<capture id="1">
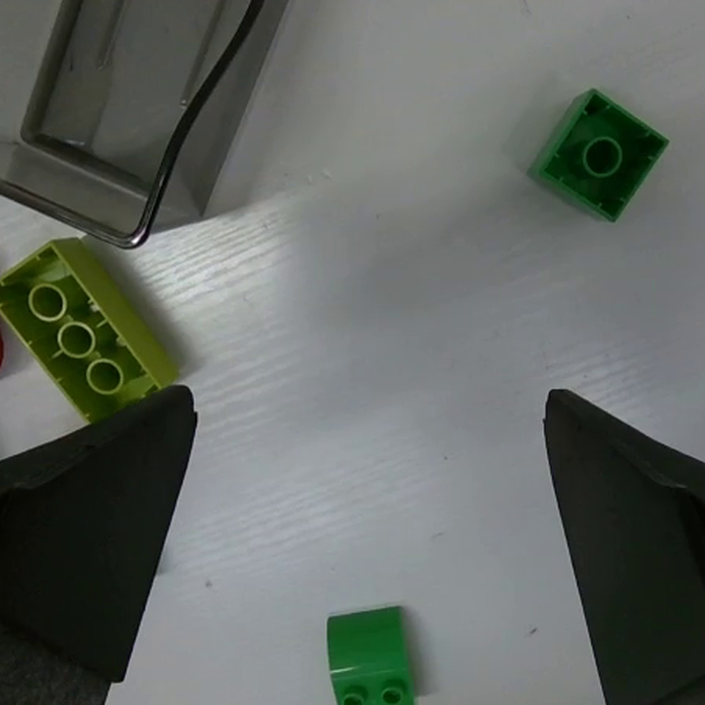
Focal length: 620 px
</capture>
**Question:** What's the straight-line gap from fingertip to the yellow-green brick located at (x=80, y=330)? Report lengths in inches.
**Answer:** About 5.1 inches.

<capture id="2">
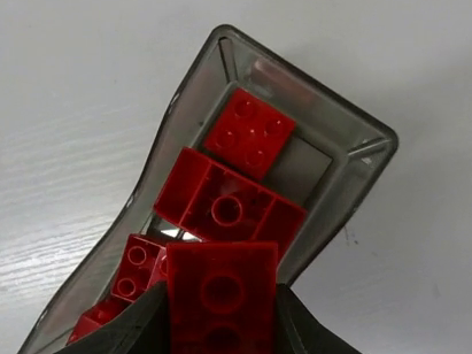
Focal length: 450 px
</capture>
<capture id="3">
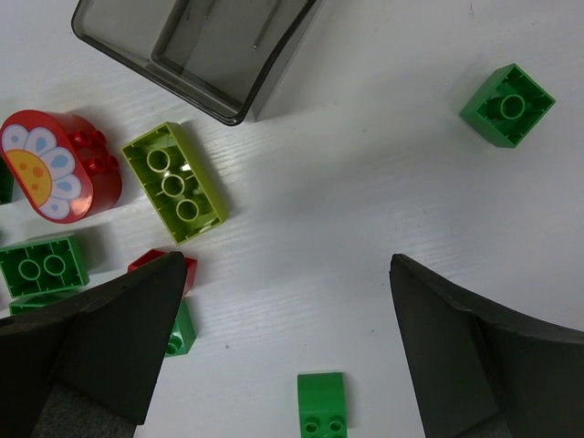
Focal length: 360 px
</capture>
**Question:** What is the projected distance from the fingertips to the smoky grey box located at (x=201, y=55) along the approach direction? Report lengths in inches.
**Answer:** About 4.8 inches.

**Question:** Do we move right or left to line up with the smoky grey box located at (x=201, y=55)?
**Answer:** Left.

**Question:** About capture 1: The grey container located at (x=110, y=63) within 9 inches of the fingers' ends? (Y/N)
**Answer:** Y.

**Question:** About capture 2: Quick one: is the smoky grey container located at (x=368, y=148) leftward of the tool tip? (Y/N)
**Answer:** N.

